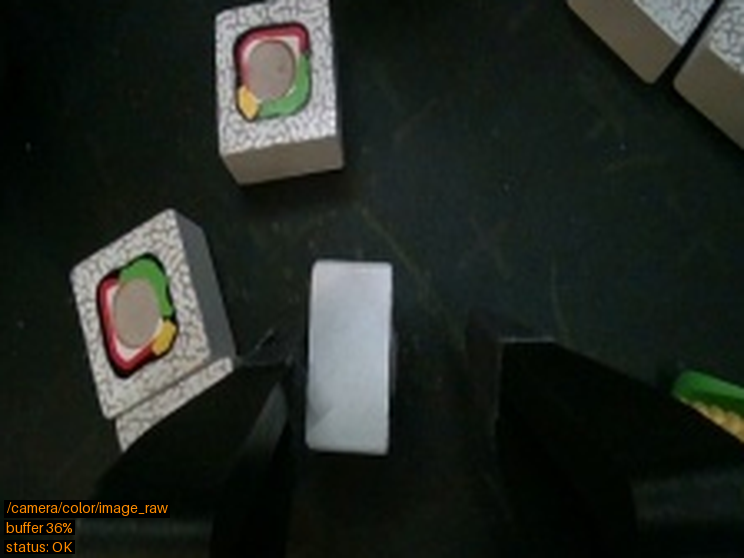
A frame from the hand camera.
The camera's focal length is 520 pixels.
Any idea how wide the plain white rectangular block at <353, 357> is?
0.021 m
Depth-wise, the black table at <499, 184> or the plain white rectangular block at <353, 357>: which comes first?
The plain white rectangular block
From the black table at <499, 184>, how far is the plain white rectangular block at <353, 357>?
0.073 m
